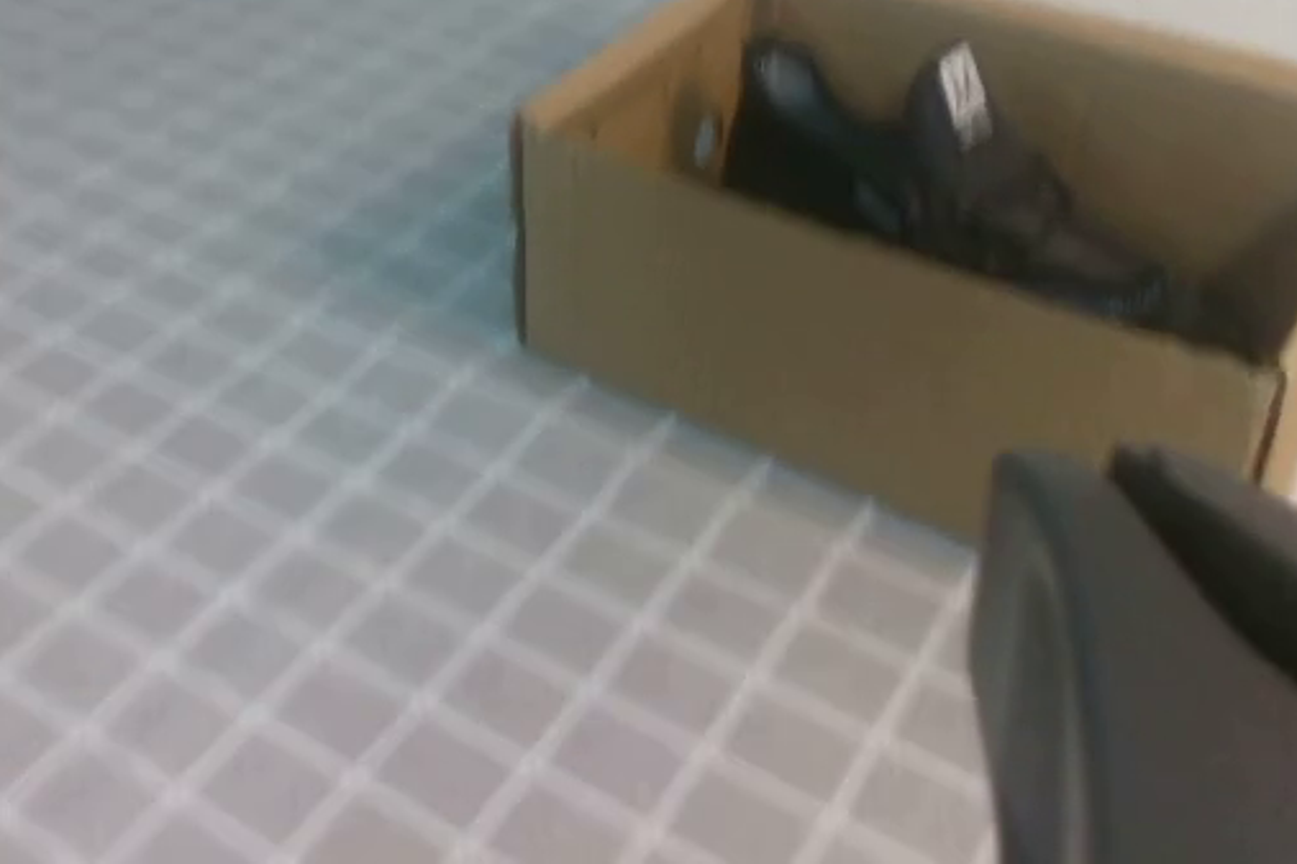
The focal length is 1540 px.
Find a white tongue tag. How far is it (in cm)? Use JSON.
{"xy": [962, 80], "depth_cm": 70.8}
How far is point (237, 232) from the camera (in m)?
0.819
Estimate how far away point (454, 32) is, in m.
1.001
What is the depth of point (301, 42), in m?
0.993
